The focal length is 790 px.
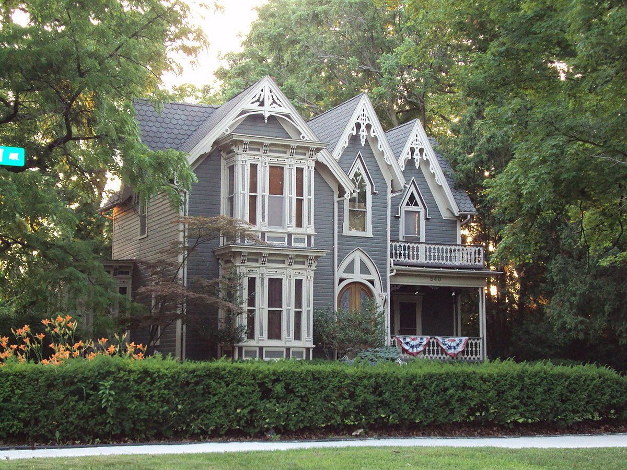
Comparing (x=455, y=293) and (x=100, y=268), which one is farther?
(x=455, y=293)

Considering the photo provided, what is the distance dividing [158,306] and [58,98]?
741 cm

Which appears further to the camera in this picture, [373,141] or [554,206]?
[373,141]

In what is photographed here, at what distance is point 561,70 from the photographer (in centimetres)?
2038

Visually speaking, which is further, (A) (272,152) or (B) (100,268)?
(A) (272,152)

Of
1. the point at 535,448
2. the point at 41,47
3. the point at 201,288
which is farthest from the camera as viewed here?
the point at 201,288

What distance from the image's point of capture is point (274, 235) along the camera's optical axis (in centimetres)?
2475

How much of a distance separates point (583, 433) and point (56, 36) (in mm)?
14940

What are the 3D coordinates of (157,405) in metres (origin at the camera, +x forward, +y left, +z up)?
(13.55, 2.70, -2.94)

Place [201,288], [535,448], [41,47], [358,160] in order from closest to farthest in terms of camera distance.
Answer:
[535,448] < [41,47] < [201,288] < [358,160]

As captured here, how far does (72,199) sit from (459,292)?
16.2m

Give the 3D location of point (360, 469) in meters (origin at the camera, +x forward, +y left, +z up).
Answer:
(10.92, -0.65, -3.26)

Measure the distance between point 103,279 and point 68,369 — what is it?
23.3 ft

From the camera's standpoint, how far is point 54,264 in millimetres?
19688

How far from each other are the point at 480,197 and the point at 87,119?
64.5 feet

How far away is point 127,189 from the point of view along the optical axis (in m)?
29.6

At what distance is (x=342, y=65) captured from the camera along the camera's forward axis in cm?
4491

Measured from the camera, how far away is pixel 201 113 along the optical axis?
2788 centimetres

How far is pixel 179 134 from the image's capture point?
26.7 m

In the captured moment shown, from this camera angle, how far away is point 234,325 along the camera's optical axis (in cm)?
2322

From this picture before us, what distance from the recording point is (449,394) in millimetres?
16031

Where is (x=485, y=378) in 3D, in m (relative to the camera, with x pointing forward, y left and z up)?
(16.53, -3.61, -3.02)

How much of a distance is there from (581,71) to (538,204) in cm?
436
